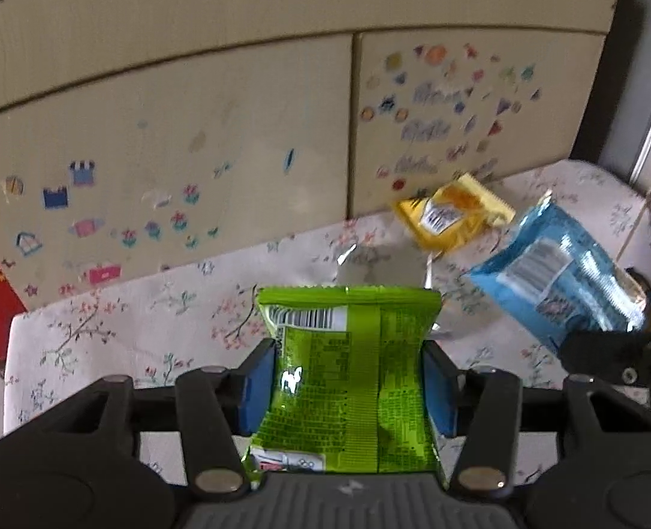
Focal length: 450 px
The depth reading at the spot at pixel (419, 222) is 33.2 cm.
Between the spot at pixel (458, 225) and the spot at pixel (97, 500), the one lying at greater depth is the spot at pixel (458, 225).
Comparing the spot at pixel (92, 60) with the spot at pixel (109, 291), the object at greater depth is the spot at pixel (109, 291).
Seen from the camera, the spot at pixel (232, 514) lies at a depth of 5.5 cm.
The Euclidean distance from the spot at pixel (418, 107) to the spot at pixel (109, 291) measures 25.7 cm.
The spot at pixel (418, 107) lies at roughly 29.9 cm from the camera.
